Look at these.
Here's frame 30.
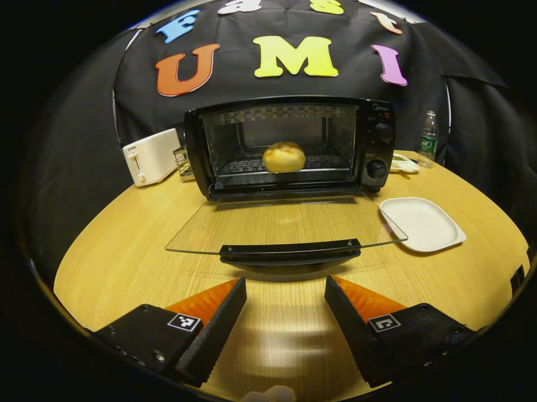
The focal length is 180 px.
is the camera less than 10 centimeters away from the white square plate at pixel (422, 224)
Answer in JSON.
{"answer": false}
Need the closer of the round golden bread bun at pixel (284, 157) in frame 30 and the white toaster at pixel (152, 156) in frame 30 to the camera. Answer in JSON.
{"answer": "round golden bread bun"}
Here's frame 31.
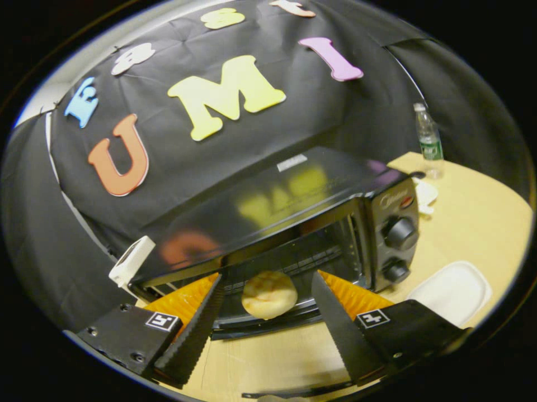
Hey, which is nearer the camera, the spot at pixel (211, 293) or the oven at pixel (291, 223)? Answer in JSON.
{"answer": "spot at pixel (211, 293)"}
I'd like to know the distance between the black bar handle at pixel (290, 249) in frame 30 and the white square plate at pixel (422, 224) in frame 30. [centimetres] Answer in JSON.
{"answer_cm": 22.0}
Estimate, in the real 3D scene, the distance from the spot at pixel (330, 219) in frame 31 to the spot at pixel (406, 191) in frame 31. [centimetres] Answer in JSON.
{"answer_cm": 7.9}
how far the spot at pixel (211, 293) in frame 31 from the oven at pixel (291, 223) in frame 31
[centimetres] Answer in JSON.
{"answer_cm": 8.7}
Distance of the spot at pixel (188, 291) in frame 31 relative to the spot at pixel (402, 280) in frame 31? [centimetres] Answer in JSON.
{"answer_cm": 23.9}
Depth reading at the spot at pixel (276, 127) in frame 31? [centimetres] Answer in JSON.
{"answer_cm": 52.4}
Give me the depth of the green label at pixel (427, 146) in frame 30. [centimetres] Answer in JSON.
{"answer_cm": 33.3}
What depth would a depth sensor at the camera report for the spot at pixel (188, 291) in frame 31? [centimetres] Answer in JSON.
{"answer_cm": 10.6}
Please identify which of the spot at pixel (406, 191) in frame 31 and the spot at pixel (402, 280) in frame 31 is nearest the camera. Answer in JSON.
{"answer": "spot at pixel (406, 191) in frame 31"}
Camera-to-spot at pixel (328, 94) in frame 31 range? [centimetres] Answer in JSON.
{"answer_cm": 49.2}
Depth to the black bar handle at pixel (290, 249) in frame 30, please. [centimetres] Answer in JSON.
{"answer_cm": 15.2}
